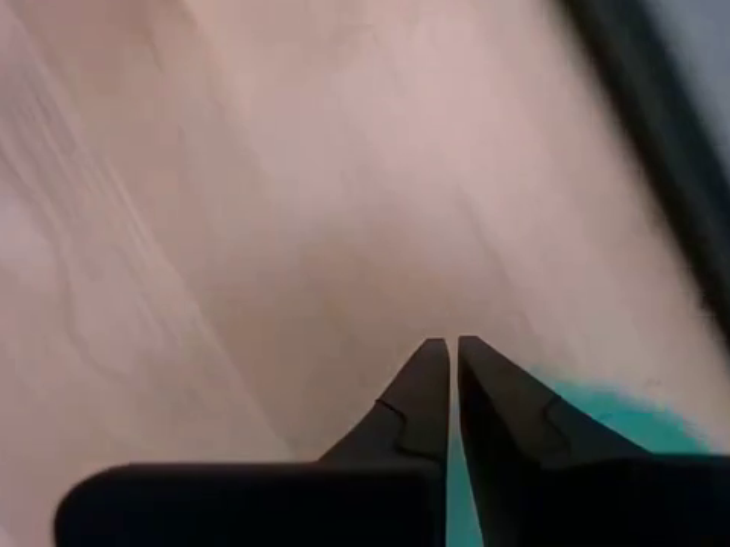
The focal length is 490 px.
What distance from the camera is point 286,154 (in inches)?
6.72

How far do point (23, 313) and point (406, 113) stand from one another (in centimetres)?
14.6

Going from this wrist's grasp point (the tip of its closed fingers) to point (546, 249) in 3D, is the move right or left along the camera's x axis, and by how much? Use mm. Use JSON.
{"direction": "right", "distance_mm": 48}

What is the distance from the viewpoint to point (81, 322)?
171 millimetres

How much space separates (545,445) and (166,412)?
0.147 meters

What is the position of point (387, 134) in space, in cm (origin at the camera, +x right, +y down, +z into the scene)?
(0.8, -4.8, 17.1)

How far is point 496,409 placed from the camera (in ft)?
0.234

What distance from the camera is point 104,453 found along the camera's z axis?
0.568ft

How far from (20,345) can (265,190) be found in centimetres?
9.6

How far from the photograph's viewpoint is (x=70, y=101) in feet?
0.552

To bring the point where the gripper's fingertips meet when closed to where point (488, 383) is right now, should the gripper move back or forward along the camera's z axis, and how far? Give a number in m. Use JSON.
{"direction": "back", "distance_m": 0.028}

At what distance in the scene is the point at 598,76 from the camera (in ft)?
0.560

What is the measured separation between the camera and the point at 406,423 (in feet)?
0.221

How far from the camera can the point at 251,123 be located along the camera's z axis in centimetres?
17.0

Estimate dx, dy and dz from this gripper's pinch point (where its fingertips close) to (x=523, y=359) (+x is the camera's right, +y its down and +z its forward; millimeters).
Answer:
(40, 12, 67)

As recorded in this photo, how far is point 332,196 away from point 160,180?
0.058 meters

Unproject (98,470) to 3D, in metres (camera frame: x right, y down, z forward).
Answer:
(-0.091, 0.067, 0.173)

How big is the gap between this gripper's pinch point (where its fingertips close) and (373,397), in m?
0.073

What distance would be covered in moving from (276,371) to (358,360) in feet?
0.094

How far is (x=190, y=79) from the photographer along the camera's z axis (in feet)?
0.554

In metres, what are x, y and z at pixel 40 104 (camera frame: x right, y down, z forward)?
(-0.106, -0.056, 0.168)

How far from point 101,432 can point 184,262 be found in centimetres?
6.5
